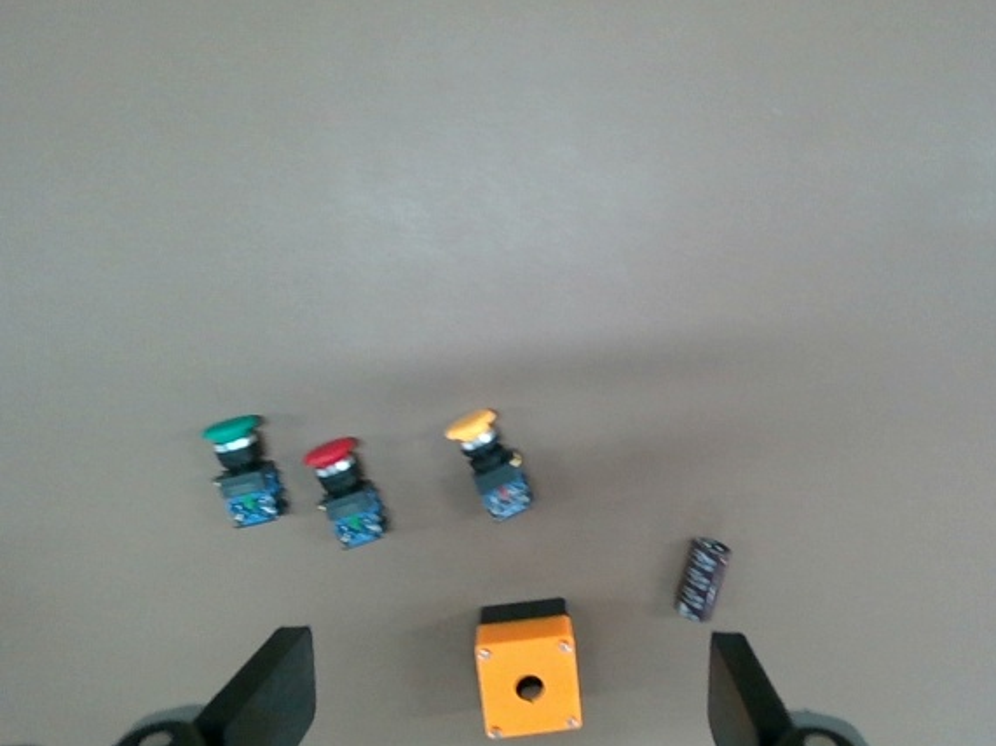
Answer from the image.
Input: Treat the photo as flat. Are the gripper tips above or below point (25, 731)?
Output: above
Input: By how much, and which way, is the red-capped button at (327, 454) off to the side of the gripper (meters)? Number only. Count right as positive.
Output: -0.159
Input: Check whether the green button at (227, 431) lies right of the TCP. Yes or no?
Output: no
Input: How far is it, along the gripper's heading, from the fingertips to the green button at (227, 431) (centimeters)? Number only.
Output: 32.5
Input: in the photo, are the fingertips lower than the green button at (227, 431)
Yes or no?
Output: yes
